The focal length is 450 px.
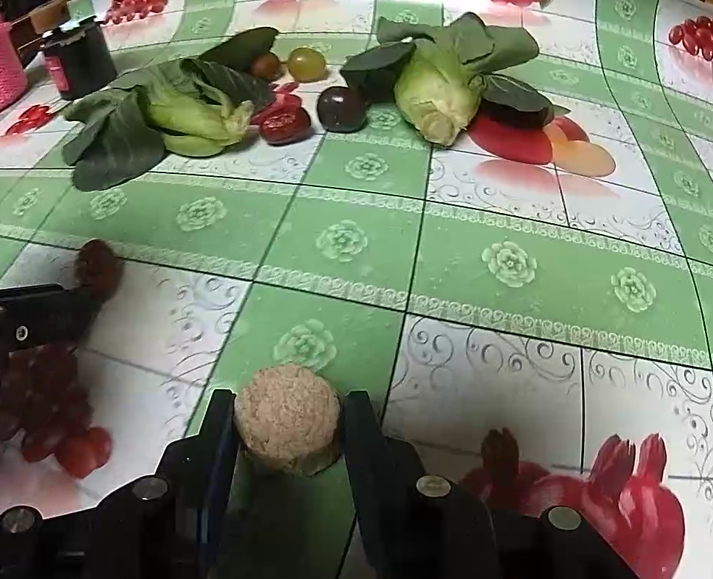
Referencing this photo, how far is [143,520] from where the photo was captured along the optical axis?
0.208 feet

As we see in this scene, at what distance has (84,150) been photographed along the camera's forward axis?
214mm

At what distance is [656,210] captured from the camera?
195 millimetres

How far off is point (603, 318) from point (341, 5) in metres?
0.33

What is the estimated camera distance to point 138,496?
69 millimetres

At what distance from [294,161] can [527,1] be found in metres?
0.27

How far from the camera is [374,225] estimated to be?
18.6cm

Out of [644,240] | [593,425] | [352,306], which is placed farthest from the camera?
[644,240]

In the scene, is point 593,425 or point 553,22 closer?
point 593,425

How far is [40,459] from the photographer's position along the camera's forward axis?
0.12 metres

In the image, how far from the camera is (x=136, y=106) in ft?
0.64

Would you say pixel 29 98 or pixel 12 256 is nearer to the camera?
pixel 12 256

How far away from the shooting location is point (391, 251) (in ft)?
0.58

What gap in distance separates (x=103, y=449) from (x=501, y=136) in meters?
0.24

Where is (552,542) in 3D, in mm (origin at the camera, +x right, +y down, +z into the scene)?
(36, 44, 64)

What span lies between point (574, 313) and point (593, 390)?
32 millimetres

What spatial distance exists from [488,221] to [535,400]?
8.2cm

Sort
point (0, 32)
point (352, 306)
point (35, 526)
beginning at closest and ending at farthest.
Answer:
point (35, 526), point (352, 306), point (0, 32)

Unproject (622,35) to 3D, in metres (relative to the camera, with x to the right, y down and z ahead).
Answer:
(0.239, -0.212, 0.287)

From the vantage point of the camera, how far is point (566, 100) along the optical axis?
26.4 centimetres

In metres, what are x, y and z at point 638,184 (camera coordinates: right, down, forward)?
(0.159, -0.057, 0.208)

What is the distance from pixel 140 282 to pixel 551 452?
0.544 feet

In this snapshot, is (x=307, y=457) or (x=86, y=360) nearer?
(x=307, y=457)
